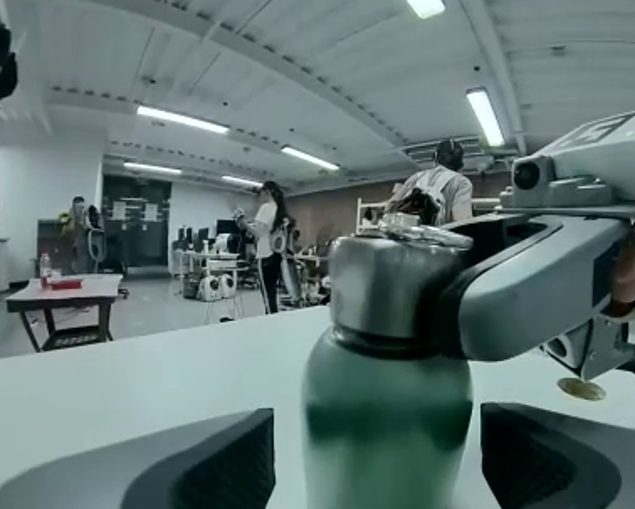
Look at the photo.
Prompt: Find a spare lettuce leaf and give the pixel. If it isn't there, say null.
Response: null

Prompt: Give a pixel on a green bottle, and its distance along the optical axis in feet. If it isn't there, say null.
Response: 387,449, 0.2 feet

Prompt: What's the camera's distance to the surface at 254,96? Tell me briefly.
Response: Roughly 10.6 feet.

